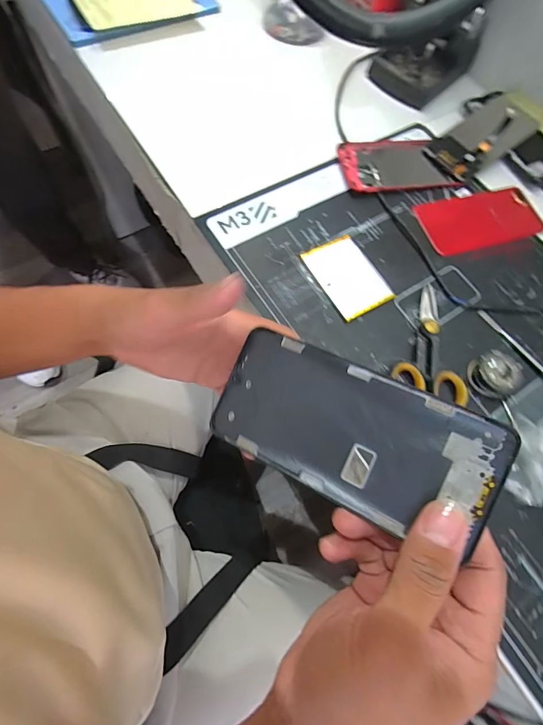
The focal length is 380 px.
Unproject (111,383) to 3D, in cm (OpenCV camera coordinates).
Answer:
(-21.2, 2.8, 50.1)

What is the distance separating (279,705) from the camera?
18.4cm

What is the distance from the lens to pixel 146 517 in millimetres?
404

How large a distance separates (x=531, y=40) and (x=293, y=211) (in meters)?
0.40

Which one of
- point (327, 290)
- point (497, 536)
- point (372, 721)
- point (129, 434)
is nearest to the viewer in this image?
point (372, 721)

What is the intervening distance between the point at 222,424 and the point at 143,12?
2.014 feet

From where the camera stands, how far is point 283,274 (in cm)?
39.1

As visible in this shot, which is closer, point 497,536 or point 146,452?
point 497,536

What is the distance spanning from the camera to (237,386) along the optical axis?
232 millimetres

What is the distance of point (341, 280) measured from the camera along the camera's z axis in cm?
38.6

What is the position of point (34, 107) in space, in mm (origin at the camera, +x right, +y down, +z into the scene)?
(-714, -769, 1139)

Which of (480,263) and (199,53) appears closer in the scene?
(480,263)

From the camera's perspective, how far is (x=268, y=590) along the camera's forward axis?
477mm

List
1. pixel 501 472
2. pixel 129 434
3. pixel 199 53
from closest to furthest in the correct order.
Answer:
1. pixel 501 472
2. pixel 129 434
3. pixel 199 53

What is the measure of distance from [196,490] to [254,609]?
0.19 meters

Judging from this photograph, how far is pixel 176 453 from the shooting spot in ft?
1.66

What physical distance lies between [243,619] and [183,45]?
0.75 meters

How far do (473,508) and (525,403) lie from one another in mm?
231

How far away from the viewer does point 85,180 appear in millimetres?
1126

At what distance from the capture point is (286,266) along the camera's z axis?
15.47 inches

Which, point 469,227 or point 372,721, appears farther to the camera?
point 469,227

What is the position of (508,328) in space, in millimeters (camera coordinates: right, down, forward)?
(243, -35, 389)

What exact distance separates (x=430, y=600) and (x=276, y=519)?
930mm
